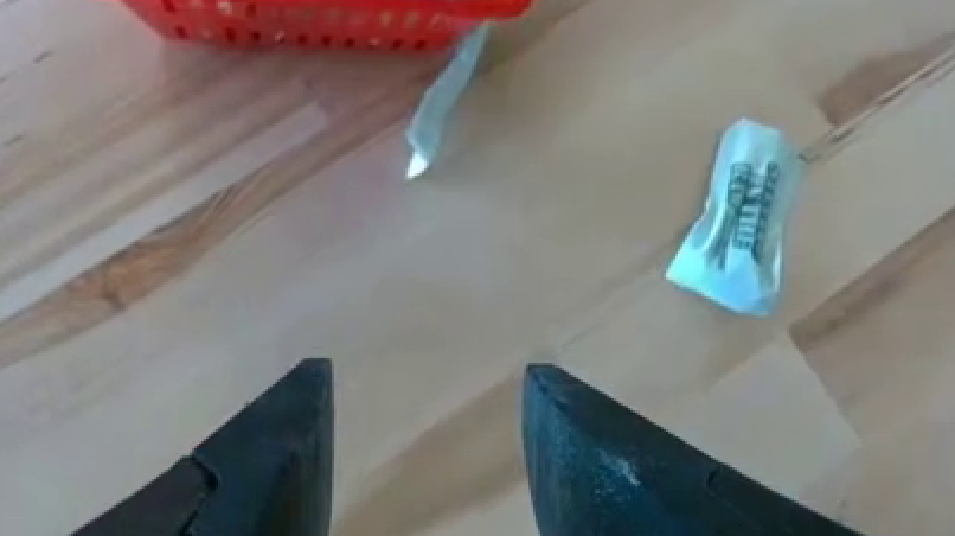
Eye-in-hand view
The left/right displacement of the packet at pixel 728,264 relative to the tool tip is 10.3 cm right.
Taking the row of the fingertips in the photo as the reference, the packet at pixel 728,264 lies above it.
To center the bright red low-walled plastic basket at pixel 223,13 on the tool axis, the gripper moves 4.8 cm left and 5.0 cm up.
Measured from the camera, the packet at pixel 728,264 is 24.1 cm away.
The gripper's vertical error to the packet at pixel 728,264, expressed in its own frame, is 2.5 cm down.
